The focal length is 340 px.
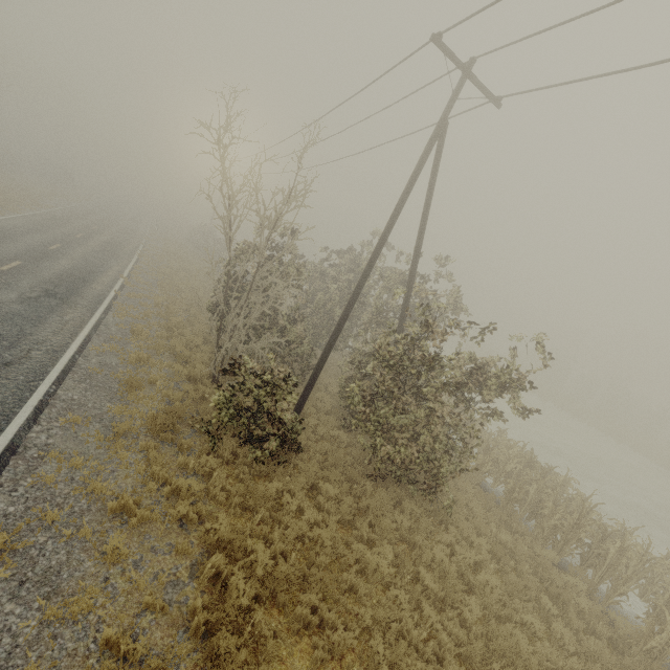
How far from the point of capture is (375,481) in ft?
31.9

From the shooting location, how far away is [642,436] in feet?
114

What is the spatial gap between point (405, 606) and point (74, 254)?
22.6 m

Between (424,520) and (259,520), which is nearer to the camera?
(259,520)

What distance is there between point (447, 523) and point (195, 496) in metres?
7.05

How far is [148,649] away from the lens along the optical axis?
4.07m

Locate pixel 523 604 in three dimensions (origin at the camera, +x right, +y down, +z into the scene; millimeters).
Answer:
(4413, 6296, 7824)

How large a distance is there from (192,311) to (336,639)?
623 inches

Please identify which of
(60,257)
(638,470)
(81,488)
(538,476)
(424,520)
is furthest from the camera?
(638,470)

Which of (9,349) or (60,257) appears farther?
(60,257)

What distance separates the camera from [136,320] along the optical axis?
14.4m

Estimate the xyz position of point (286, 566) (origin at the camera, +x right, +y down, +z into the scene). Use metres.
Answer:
(-0.84, 3.98, 5.75)

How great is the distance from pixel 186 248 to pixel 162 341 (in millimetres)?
27963

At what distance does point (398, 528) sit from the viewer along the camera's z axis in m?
8.72

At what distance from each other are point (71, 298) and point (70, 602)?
1228 cm

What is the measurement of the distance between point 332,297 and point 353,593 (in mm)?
13427

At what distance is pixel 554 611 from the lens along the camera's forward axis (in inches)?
305

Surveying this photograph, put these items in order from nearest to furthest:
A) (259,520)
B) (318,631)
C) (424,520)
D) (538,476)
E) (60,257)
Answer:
(318,631) < (259,520) < (424,520) < (538,476) < (60,257)

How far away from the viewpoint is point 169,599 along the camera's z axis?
5109mm

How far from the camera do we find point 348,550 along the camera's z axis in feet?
24.8

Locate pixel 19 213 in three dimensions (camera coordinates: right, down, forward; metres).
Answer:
(-22.49, -8.69, 23.88)

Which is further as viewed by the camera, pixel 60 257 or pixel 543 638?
pixel 60 257
